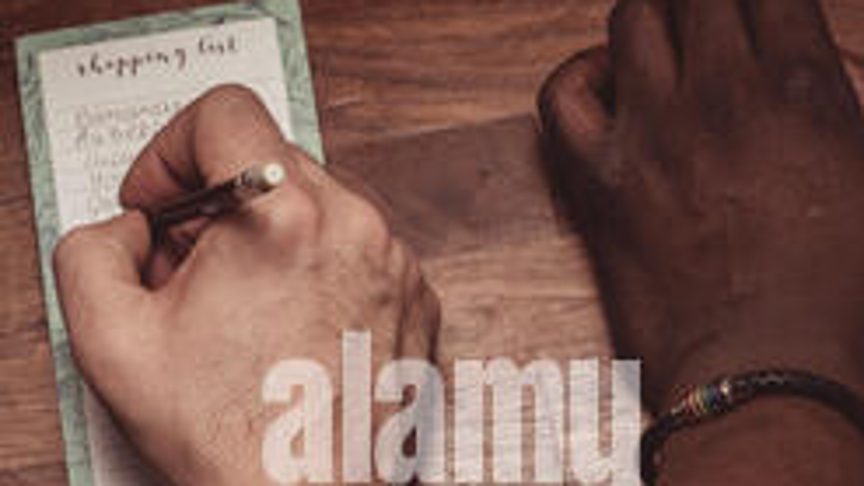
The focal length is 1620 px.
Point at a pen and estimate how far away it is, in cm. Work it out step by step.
Pixel: (222, 197)
Edge pixels: (152, 225), (285, 169)
Apparent size = sqrt((285 - 152)^2 + (225 - 169)^2) = 144 px
Physical size: about 4.4 cm
Depth = focal length * physical size / apparent size = 1620 * 4.4 / 144 = 49.5 cm
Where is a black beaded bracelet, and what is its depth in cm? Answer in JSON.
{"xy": [760, 389], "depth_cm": 52.2}
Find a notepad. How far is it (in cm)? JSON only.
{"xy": [78, 187], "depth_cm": 53.1}
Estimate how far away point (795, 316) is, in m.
0.539
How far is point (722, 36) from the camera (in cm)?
54.8
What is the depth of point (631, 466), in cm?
52.6
